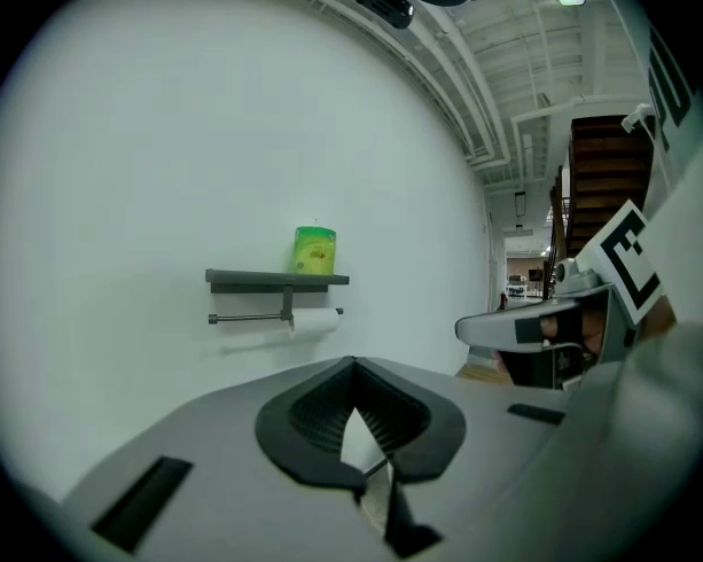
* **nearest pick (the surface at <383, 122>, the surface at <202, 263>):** The surface at <202, 263>.
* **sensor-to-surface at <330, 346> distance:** 484 mm.
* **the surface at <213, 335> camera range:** 302 mm.
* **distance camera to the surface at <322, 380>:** 79 mm.
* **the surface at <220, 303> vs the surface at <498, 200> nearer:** The surface at <220, 303>.
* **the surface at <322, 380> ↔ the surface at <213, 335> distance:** 360 mm.
